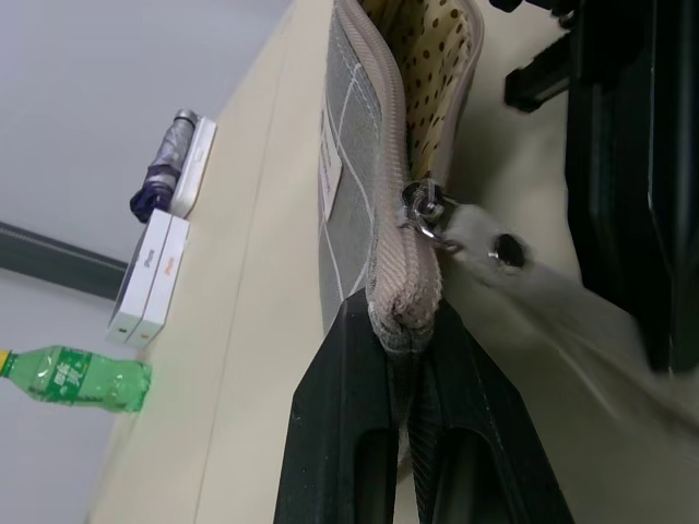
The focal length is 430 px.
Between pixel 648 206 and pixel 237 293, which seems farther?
pixel 237 293

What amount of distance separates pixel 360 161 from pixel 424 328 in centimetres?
6.3

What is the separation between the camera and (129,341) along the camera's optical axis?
543 mm

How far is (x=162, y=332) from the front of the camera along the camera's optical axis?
1.694 feet

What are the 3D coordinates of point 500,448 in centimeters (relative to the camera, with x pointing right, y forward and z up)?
(2.0, 5.8, -2.5)

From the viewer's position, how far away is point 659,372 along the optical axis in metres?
0.079

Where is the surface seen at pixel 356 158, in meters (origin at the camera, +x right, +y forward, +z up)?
(0.002, 0.120, 0.029)

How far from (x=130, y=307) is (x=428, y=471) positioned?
0.519 meters

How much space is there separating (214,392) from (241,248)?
0.415ft

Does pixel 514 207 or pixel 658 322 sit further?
pixel 514 207

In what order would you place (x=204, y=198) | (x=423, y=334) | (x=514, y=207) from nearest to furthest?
(x=423, y=334)
(x=514, y=207)
(x=204, y=198)

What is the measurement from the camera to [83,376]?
441mm

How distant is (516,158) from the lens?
5.63 inches

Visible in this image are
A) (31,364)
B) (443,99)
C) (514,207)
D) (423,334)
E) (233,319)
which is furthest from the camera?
(31,364)

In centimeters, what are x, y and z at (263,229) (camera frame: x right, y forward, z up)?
(-6.9, 34.8, 2.7)

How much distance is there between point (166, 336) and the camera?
1.618 ft

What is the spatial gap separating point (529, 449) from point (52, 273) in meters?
0.963

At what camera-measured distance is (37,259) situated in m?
0.803

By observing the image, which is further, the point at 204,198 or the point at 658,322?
the point at 204,198

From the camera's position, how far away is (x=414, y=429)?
7.2cm

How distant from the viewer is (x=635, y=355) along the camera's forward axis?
0.080 metres

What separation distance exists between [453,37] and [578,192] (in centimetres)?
5.0

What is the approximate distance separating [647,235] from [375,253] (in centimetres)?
4.8
